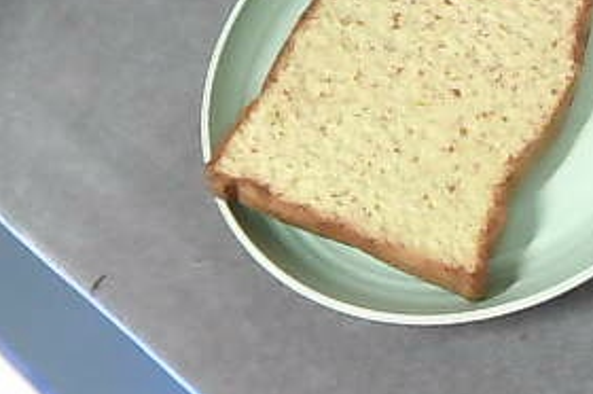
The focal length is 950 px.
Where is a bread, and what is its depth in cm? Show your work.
Pixel: (420, 83)
Edges: (292, 29), (547, 143)
Apparent size = sqrt((547 - 292)**2 + (143 - 29)**2) = 279 px
Real size ~ 11.2 cm
Distance from the camera = focal length * real size / apparent size = 950 * 11.2 / 279 = 38.1 cm
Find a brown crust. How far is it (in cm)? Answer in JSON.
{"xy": [250, 193], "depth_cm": 36.6}
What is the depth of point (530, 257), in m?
0.348
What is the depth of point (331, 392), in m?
0.368
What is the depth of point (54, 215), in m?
0.439
